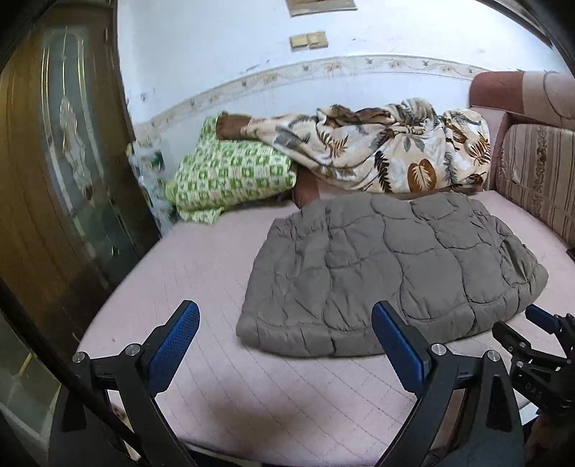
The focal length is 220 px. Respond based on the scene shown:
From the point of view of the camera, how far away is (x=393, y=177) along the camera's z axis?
67.2 cm

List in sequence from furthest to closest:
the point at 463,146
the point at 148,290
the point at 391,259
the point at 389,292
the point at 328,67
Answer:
the point at 328,67
the point at 463,146
the point at 148,290
the point at 391,259
the point at 389,292

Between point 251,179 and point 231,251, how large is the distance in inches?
9.95

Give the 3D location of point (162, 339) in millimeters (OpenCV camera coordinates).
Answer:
(-50, 40, 72)

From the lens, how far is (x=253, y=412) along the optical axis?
0.222 meters

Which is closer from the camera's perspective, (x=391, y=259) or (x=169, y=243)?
(x=391, y=259)

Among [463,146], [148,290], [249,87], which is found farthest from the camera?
[249,87]

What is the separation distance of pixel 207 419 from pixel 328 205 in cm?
41.8

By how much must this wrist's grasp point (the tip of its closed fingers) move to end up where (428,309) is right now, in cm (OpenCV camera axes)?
(17.1, 4.9, 8.6)

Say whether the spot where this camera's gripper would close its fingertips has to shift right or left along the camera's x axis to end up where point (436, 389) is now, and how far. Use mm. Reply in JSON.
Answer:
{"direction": "right", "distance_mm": 46}

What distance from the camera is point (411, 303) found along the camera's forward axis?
0.226m

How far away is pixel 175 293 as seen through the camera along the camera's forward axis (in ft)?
1.557

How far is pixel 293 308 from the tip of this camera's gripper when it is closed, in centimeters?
16.3

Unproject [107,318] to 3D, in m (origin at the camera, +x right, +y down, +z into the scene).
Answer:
(-0.484, 0.213, 0.423)

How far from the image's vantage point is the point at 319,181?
0.746m

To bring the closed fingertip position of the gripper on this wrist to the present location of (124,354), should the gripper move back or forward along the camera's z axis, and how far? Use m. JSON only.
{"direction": "back", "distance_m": 0.072}

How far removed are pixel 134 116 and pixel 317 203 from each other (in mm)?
1234

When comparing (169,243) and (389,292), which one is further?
(169,243)

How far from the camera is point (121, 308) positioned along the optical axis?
456 mm

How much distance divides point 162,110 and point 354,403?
1423mm

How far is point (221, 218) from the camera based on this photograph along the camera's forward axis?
801 mm

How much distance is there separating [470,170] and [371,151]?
1.300ft

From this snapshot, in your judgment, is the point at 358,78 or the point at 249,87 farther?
the point at 249,87

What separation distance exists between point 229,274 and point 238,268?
2.8 centimetres

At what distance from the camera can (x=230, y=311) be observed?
15.55 inches

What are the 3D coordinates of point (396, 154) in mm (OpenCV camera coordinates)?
(380, -295, 659)

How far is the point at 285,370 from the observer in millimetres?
273
